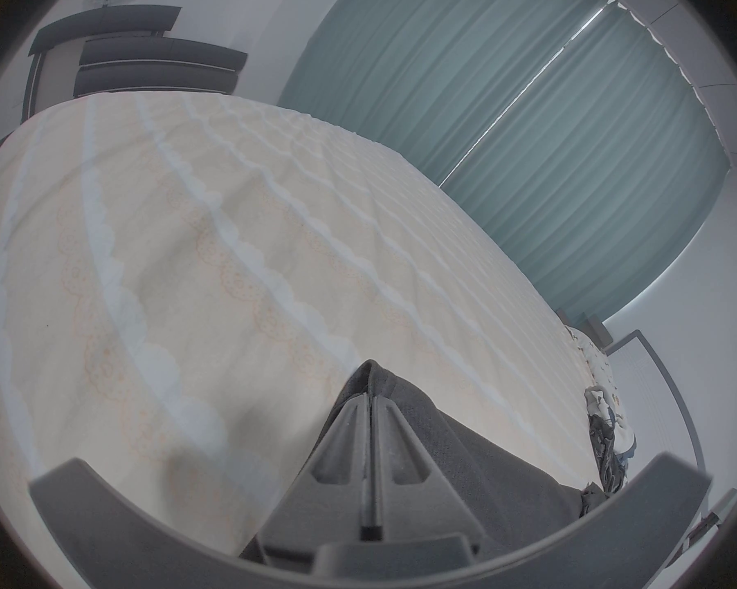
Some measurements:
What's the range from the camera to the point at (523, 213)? 1.137 m.
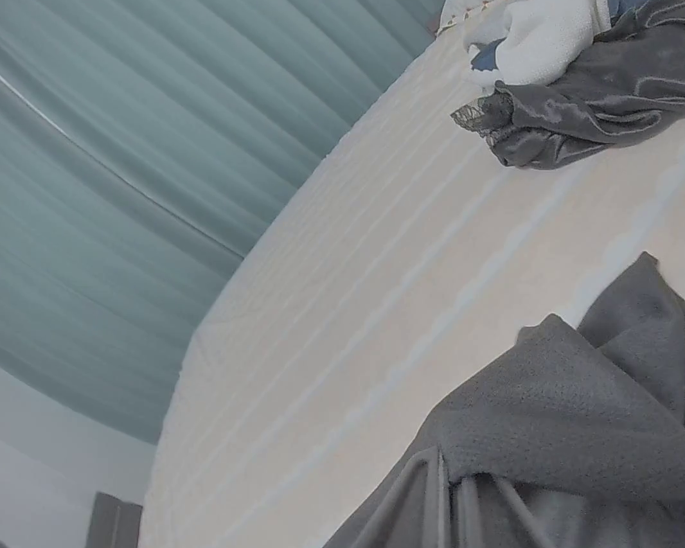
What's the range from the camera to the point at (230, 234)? 1.540 m.
